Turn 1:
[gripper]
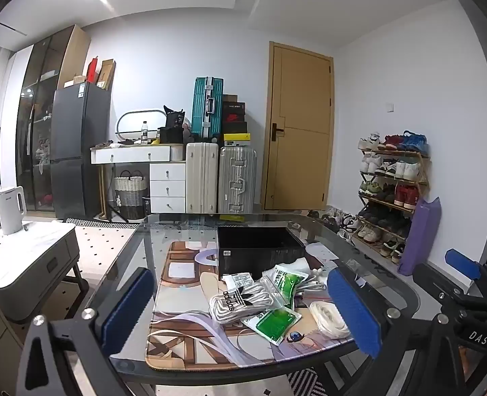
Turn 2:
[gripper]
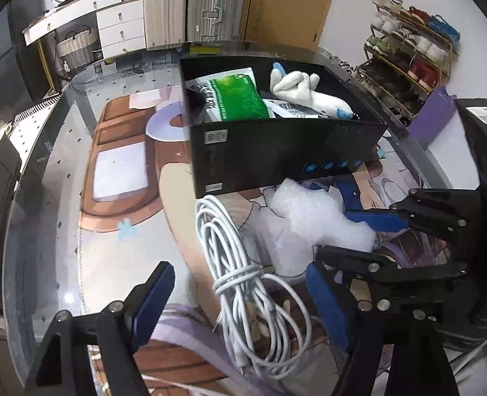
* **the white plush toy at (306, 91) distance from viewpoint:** 0.18 m.
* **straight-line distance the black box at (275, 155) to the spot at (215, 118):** 0.05 m.
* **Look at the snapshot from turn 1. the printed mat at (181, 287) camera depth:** 0.34 m.
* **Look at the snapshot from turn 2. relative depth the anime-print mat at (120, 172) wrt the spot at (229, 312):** 0.06 m.
